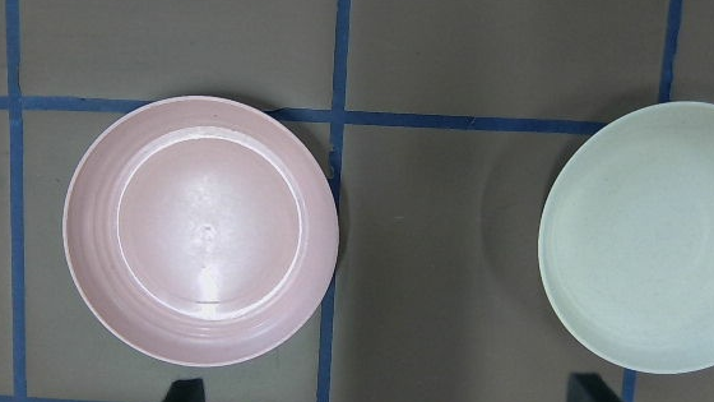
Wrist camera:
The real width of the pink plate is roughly 20.5 centimetres.
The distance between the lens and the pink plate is 46.0 centimetres.
